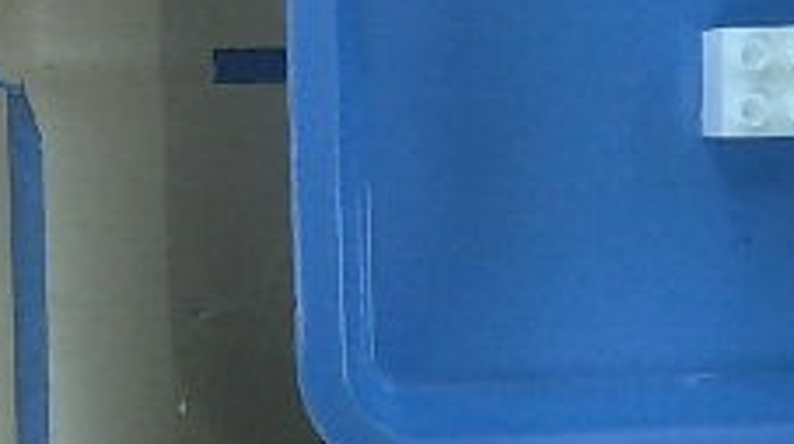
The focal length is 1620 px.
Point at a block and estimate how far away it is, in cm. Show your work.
Location: (760, 78)
Endpoints: (764, 29), (764, 138)
Apparent size = 138 - 29 = 109 px
Actual size ≈ 3.2 cm
Depth = focal length · actual size / apparent size = 1620 · 3.2 / 109 = 47.6 cm
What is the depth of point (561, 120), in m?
0.492
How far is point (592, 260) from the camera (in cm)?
49.6
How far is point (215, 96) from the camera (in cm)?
48.5
